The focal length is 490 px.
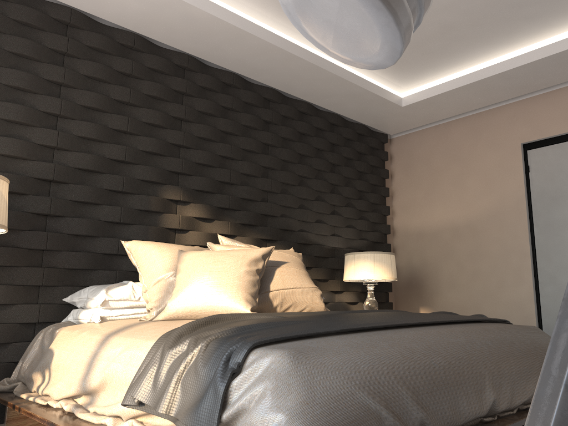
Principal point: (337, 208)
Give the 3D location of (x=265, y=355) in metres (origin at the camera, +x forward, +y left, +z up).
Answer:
(1.34, 0.20, -0.40)

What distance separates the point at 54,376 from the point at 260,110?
2.51m

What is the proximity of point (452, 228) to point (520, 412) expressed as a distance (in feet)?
9.71

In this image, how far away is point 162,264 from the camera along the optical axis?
258 centimetres

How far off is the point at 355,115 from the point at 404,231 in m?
1.33

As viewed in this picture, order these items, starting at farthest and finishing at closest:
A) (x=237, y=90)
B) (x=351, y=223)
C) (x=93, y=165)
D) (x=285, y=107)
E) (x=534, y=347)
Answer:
(x=351, y=223) → (x=285, y=107) → (x=237, y=90) → (x=93, y=165) → (x=534, y=347)

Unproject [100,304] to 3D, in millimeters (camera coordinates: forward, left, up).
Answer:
(2444, 1188, -484)

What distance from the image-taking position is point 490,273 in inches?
175

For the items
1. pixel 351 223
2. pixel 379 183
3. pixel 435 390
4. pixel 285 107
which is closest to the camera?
pixel 435 390

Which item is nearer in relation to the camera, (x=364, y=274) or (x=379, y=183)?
(x=364, y=274)

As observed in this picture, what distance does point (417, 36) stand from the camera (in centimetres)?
372

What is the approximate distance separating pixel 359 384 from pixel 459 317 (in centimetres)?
111

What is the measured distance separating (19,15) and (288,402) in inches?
111

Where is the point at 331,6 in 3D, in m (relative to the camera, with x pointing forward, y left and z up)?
(0.21, 0.00, 0.09)

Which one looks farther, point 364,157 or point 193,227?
point 364,157

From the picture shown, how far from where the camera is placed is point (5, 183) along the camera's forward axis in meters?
2.13

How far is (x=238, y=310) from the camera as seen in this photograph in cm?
225

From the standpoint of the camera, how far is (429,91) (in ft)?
14.4

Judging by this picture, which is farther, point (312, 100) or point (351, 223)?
point (351, 223)

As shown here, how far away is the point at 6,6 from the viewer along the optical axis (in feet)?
9.09

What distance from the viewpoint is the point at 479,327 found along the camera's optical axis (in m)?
2.12

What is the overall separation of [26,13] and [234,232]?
187 cm

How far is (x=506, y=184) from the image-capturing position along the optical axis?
14.6 ft
